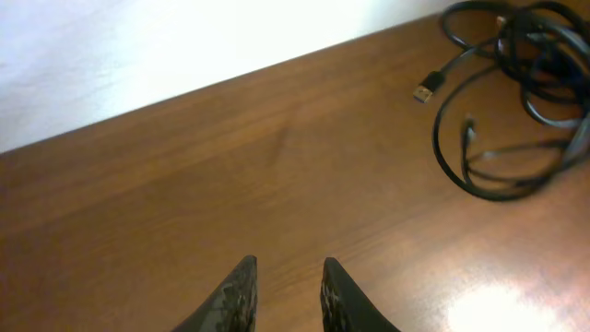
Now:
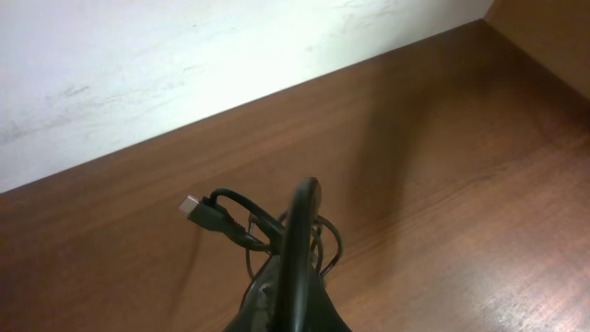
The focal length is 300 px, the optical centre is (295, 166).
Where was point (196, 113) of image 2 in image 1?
[156, 94]
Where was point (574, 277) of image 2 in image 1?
[551, 303]
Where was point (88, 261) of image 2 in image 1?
[22, 265]
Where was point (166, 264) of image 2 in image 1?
[113, 271]
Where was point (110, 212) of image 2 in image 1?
[50, 208]
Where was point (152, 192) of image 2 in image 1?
[101, 186]
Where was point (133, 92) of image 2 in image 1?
[69, 72]
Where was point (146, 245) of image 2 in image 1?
[91, 249]
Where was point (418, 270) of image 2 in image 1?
[388, 290]
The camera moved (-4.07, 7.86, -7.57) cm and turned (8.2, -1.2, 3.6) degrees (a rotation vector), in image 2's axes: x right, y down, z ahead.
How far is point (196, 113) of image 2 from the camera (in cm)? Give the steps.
Same point in image 1: (156, 94)
Lens distortion: small
Corrected for the turn = (156, 94) rotated by (-8.2, 1.2, -3.6) degrees = (164, 147)
Shift in y = 147 - 113 = 34 px
Pixels from centre = 147 - 166 = -19 px
Depth = (focal length · move down - pixels from centre · move ahead) / shift = (300 · 7.86 - (-19) · (-7.57)) / 34 = (2358 - 143.83) / 34 = 2214.17 / 34 = 65.1 cm
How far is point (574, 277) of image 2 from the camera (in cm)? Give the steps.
Same point in image 1: (551, 303)
Lens distortion: small
Corrected for the turn = (551, 303) rotated by (-8.2, 1.2, -3.6) degrees = (593, 343)
Shift in y = 343 - 277 = 66 px
Pixels from centre = 343 - 166 = 177 px
Depth = (focal length · move down - pixels from centre · move ahead) / shift = (300 · 7.86 - 177 · (-7.57)) / 66 = (2358 - (-1339.89)) / 66 = 3697.89 / 66 = 56.0 cm
